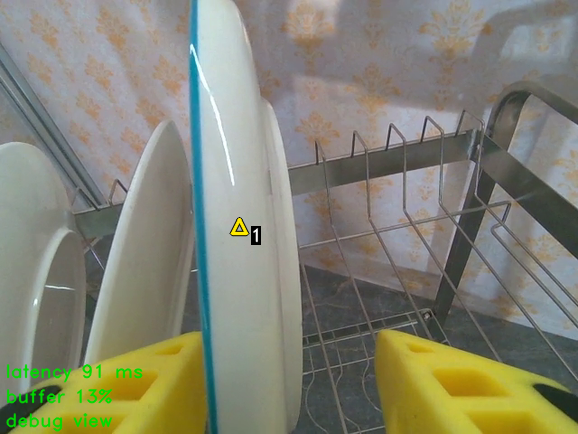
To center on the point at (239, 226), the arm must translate left.
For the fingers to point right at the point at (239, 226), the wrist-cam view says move up.
